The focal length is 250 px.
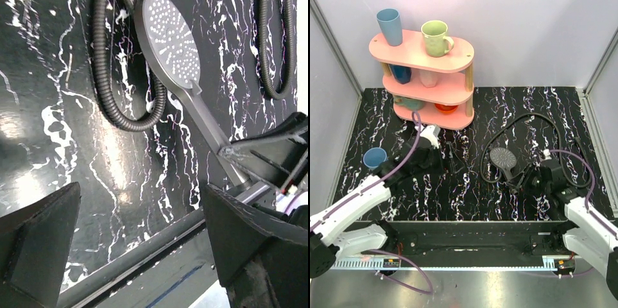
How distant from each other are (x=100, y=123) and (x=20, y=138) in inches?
3.39

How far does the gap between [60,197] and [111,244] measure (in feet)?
0.720

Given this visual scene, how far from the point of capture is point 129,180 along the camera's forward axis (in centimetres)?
31.8

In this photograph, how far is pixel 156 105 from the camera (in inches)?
12.90

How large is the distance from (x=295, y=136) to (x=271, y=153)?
2.9cm

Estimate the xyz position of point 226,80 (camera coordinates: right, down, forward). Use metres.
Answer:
(0.121, -0.123, 0.422)

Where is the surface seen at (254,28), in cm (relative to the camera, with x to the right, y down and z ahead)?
(18.0, -22.6, 45.6)

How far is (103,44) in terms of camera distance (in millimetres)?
266

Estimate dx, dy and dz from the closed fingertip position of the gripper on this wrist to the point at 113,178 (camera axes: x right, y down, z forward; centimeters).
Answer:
(-4.1, 0.9, 15.4)

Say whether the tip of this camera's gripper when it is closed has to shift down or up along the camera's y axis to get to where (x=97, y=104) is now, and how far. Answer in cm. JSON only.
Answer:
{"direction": "up", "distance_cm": 7.6}

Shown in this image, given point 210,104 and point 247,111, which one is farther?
point 247,111

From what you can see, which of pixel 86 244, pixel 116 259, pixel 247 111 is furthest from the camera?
pixel 247 111

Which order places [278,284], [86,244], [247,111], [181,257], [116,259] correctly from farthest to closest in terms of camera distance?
[247,111], [181,257], [116,259], [86,244], [278,284]

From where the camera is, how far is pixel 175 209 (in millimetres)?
379

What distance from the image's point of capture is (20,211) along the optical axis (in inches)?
3.75

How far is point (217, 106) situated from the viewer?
0.414 meters

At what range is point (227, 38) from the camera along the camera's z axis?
1.350ft

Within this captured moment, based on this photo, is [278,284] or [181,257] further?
[181,257]

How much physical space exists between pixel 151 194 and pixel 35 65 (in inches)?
8.27

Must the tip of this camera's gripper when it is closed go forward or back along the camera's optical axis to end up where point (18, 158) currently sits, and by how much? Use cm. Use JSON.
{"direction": "forward", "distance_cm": 8.3}

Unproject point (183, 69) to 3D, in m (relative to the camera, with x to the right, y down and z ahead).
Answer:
(0.032, -0.092, 0.275)

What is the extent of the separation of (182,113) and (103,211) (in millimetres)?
177

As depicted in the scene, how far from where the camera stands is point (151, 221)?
1.151ft

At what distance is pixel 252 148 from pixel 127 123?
14.9cm

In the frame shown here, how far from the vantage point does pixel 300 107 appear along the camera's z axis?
618 millimetres

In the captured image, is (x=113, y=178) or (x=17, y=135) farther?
(x=113, y=178)

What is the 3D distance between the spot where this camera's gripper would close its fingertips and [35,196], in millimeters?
149
